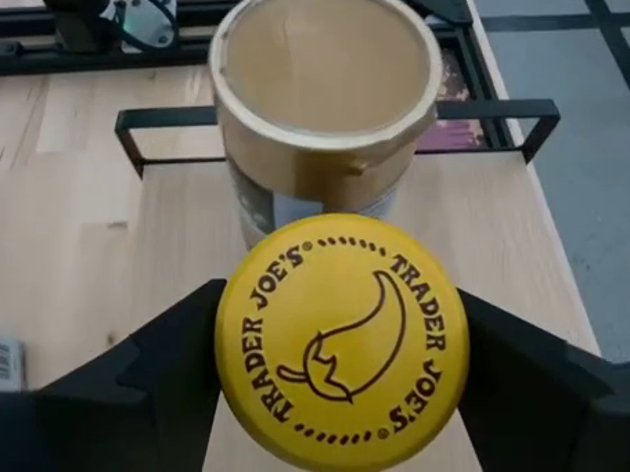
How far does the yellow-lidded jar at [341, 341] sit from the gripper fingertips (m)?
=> 0.029m from the fingertips.
